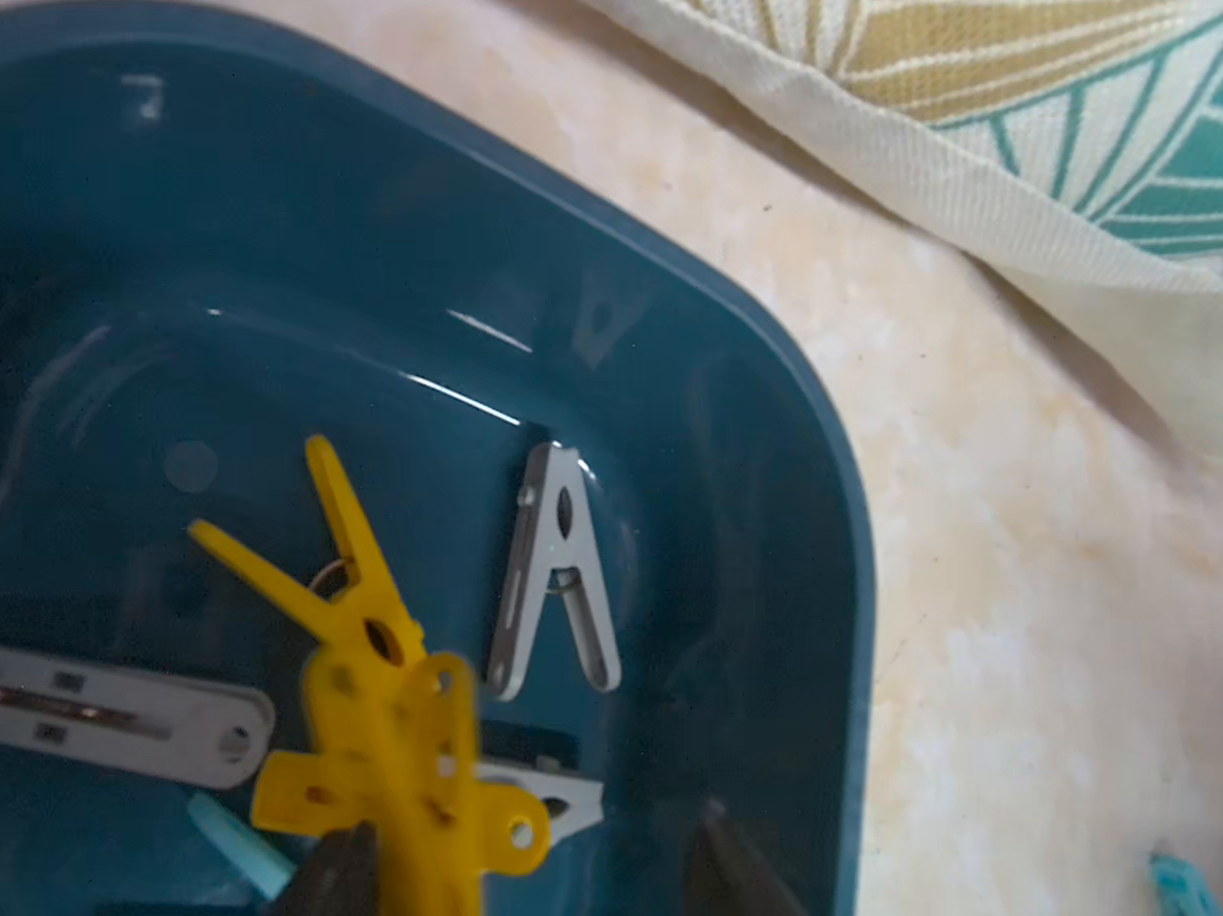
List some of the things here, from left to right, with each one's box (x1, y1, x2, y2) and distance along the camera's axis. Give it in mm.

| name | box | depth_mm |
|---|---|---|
| gray clothespin | [476, 758, 604, 852] | 152 |
| gray clothespin | [487, 443, 621, 701] | 158 |

